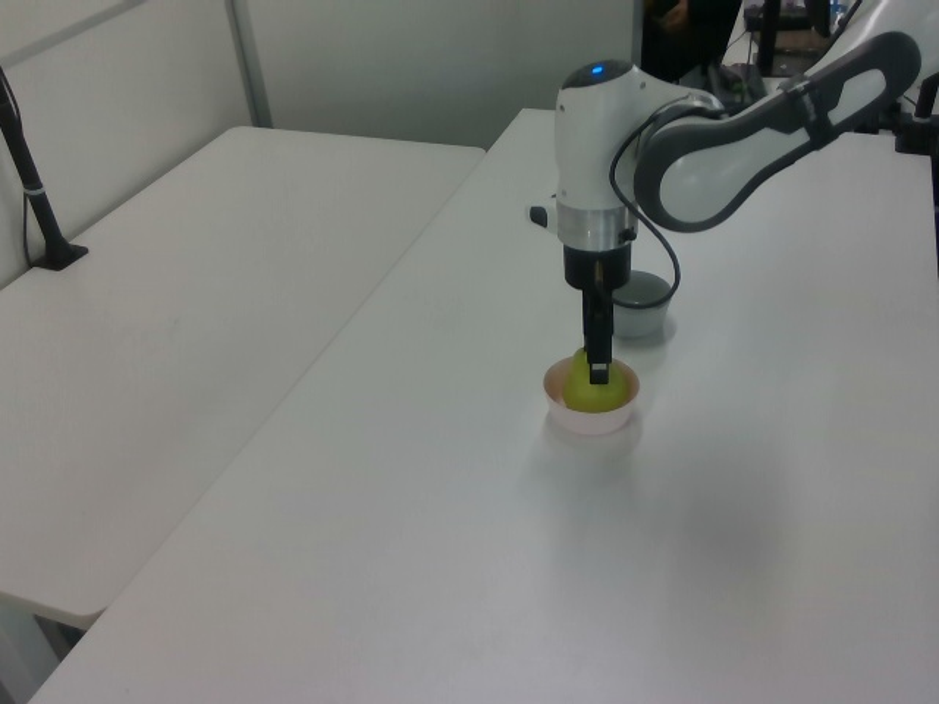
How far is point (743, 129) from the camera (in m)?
0.779
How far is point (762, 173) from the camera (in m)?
0.797
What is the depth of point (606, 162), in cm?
88.1
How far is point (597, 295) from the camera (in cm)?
97.2
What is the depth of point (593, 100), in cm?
85.3
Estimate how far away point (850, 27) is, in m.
0.776
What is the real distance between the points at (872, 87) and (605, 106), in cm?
23.3
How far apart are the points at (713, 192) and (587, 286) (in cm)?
20.7
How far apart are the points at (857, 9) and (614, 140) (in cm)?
23.7
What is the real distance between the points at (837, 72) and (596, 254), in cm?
30.8
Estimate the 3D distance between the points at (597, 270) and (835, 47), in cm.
31.0
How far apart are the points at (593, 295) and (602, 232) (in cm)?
7.9
